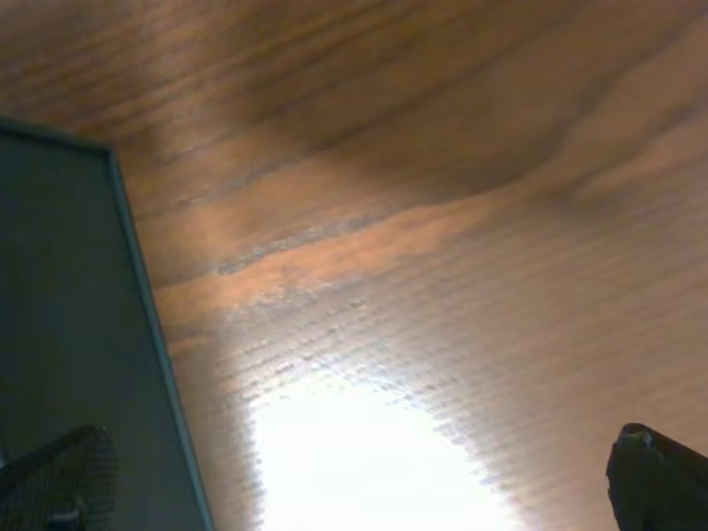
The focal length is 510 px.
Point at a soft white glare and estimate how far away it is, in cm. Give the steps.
Position in the image: (376, 495)
Opposite edges: (259, 472), (484, 472)
Apparent size = 484 - 259 = 225 px
Real size: about 8.4 cm
Depth = focal length * real size / apparent size = 510 * 8.4 / 225 = 19.0 cm
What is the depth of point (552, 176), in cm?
17.4
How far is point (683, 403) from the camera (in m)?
0.18
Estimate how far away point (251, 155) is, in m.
0.18
